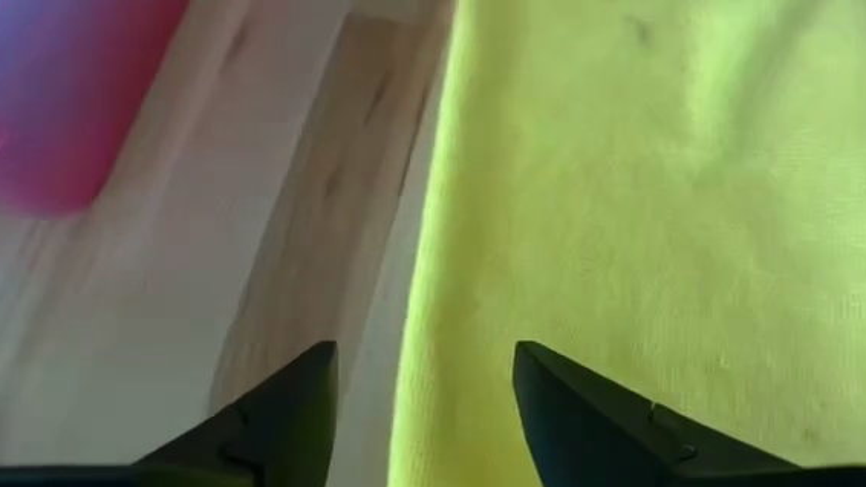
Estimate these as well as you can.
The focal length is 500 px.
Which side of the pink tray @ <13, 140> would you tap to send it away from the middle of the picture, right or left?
right
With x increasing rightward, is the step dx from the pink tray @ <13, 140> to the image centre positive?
yes
